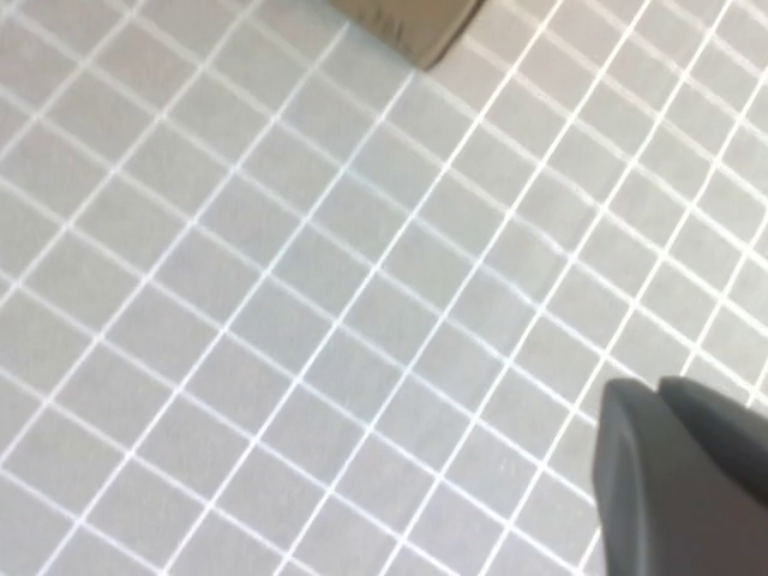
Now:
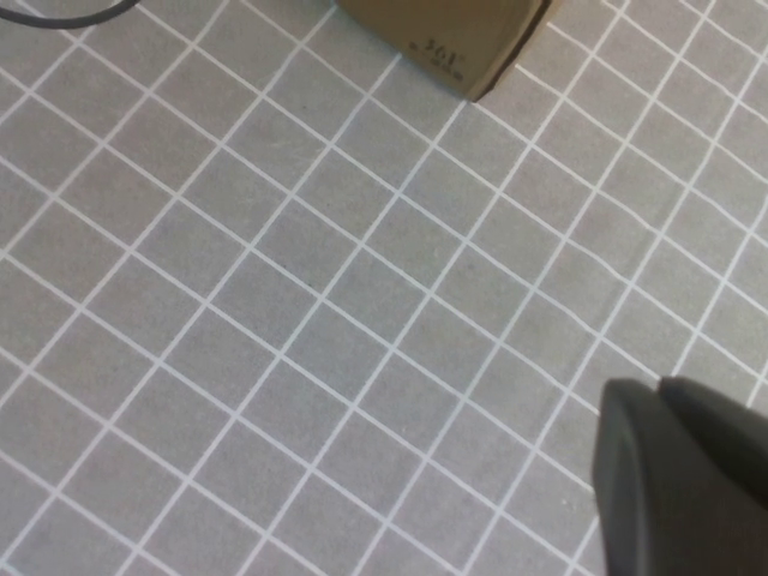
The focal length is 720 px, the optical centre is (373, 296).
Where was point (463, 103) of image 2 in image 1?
[412, 76]
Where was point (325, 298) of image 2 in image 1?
[270, 273]
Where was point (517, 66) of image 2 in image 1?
[467, 38]
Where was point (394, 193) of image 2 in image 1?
[340, 168]
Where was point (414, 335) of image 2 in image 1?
[359, 309]
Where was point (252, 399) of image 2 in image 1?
[195, 373]
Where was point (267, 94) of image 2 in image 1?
[208, 65]
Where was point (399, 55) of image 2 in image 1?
[346, 26]
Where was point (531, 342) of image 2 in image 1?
[473, 316]
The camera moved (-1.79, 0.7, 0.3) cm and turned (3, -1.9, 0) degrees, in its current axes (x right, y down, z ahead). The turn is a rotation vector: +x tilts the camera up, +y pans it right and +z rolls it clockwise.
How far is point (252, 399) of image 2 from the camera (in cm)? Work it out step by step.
Same point in image 1: (195, 373)
Lens distortion: small
With the camera's turn undone = (195, 373) rotated by (-3, 1.9, 0) degrees = (219, 411)
Parallax in x = 219 - 252 = -33 px
Pixels from centre = 219 - 373 = -154 px
Depth = (focal length × move right - pixels from centre × move ahead) / parallax = (720 × (-1.79) - (-154) × 0.3) / (-33) = (-1288.8 - (-46.2)) / (-33) = -1242.6 / (-33) = 37.7 cm
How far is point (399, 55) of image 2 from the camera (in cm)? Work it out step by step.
Same point in image 1: (346, 26)
Lens distortion: small
With the camera's turn undone = (346, 26) rotated by (-3, 1.9, 0) degrees = (370, 68)
Parallax in x = 370 - 399 = -29 px
Pixels from centre = 370 - 373 = -3 px
Depth = (focal length × move right - pixels from centre × move ahead) / parallax = (720 × (-1.79) - (-3) × 0.3) / (-29) = (-1288.8 - (-0.9)) / (-29) = -1287.9 / (-29) = 44.4 cm
